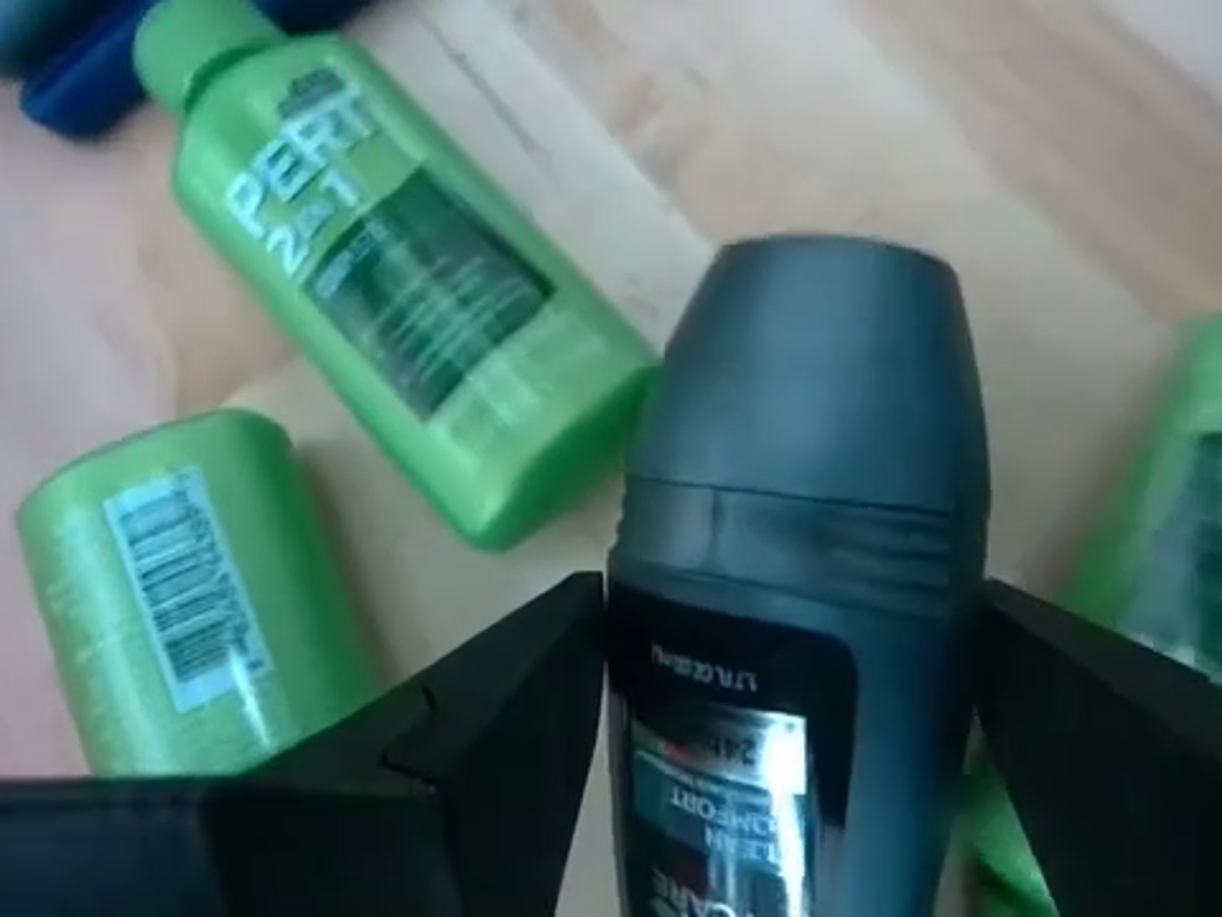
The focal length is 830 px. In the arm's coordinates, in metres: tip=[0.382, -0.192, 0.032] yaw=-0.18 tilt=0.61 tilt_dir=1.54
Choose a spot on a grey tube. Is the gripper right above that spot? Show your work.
Grey tube: at (798, 510)
Going straight down, the gripper lands at: (788, 609)
Error right in the picture ≈ 0.002 m
Error up in the picture ≈ 0.008 m
Picture right, in the arm's axes = (cos(yaw), sin(yaw)) = (cos(-0.18), sin(-0.18)) = (0.984, -0.179)
Picture up, in the arm's axes = (-sin(yaw), cos(yaw)) = (0.179, 0.984)
Move = error right × picture right + error up × picture up = 0.002 × (0.984, -0.179) + 0.008 × (0.179, 0.984) = (0.003, 0.008) m
Goal = tip + move = (0.382, -0.192) + (0.003, 0.008) = (0.385, -0.184) m
Length of the move = √(0.003² + 0.008²) = 0.009 m
Lined up (within 0.02 m)? 0.009 < 0.02, so yes
